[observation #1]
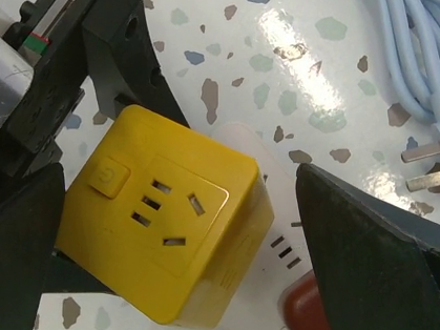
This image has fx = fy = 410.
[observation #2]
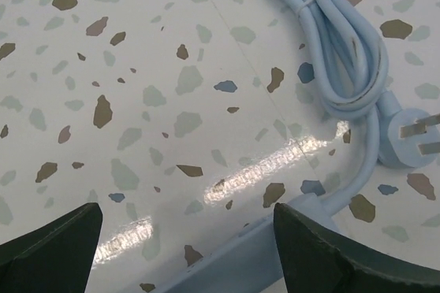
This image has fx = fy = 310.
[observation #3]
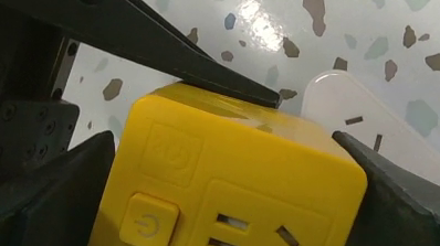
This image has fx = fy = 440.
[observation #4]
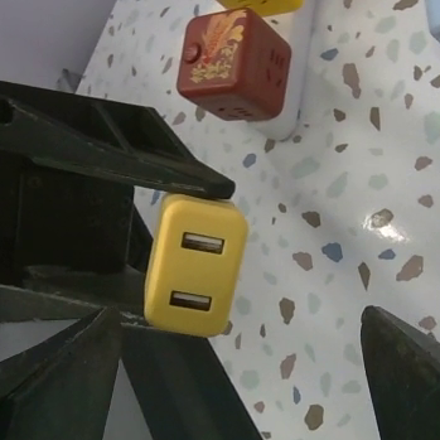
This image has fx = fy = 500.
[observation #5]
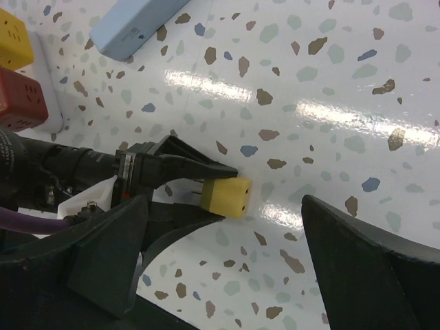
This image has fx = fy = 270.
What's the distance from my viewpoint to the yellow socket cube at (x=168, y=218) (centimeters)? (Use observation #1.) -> roughly 13.4 cm
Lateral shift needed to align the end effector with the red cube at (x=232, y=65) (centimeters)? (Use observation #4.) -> 0.6 cm left
